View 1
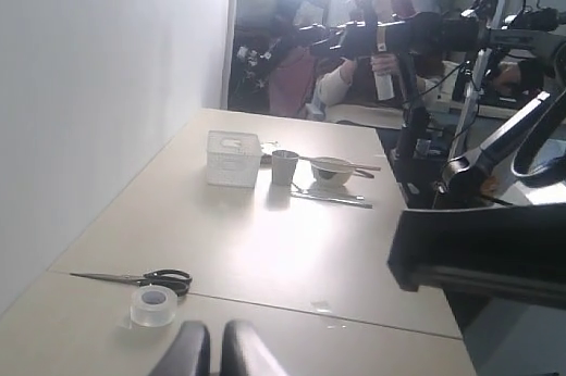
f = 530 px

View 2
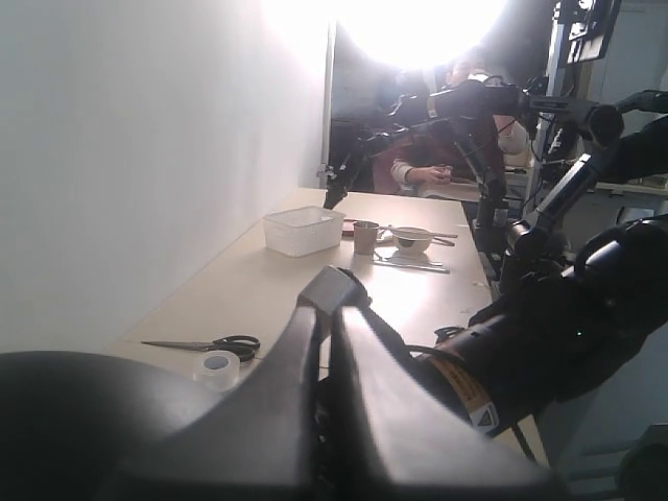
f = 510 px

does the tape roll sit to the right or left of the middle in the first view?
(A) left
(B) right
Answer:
(A)
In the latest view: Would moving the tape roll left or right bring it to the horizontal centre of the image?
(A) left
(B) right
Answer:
(B)
